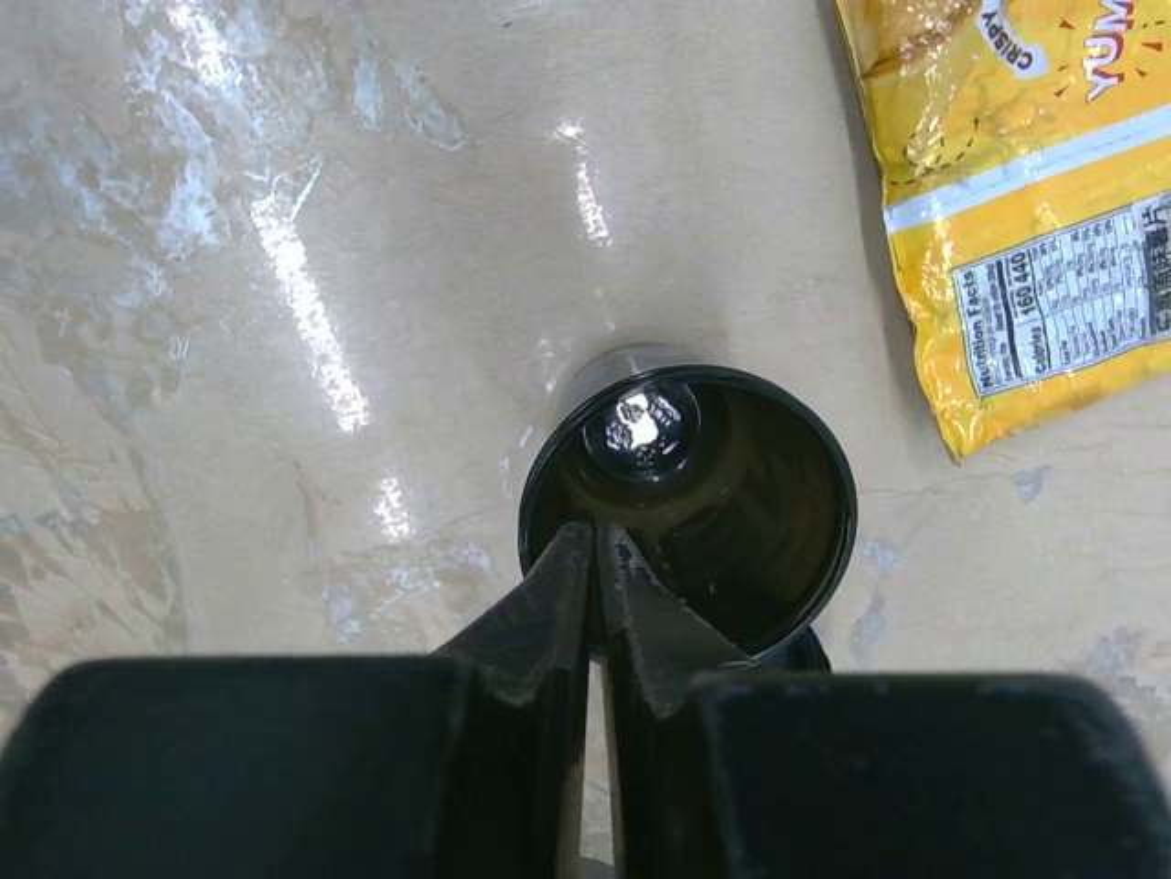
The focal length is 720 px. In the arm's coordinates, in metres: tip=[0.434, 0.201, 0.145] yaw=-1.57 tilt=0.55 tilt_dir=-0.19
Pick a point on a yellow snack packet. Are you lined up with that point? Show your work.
Yellow snack packet: pixel (1018, 114)
Where the gripper would land: (558, 386)
Gap right in the image ≈ 0.149 m
Gap up in the image ≈ 0.093 m
Image right, in the arm's axes = (cos(yaw), sin(yaw)) = (cos(-1.57), sin(-1.57)) = (0.001, -1.000)
Image up, in the arm's axes = (-sin(yaw), cos(yaw)) = (1.000, 0.001)
Move = gap right × image right + gap up × image up = 0.149 × (0.001, -1.000) + 0.093 × (1.000, 0.001) = (0.093, -0.149) m
Goal = tip + move = (0.434, 0.201) + (0.093, -0.149) = (0.527, 0.052) m
Distance to move = √(0.093² + (-0.149)²) = 0.176 m
Lined up (within 0.02 m)? 0.176 ≥ 0.02, so no
